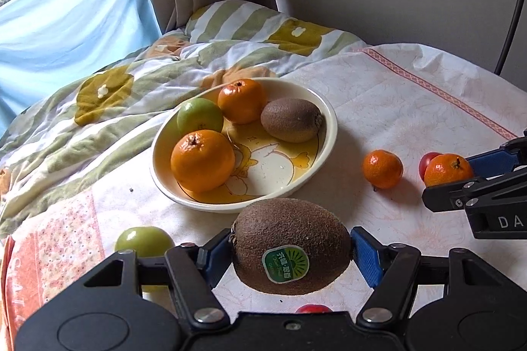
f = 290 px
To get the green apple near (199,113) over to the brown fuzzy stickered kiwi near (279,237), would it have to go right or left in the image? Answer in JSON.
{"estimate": "right"}
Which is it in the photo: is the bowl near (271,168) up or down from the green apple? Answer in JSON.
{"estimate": "down"}
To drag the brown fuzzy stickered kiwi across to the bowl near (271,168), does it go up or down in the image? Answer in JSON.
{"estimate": "up"}
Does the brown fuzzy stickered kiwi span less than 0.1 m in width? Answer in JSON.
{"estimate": true}
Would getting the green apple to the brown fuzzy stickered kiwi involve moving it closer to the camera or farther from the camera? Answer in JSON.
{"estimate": "closer"}
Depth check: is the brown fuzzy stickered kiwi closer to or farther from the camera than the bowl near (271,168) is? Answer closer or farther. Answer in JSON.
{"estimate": "closer"}
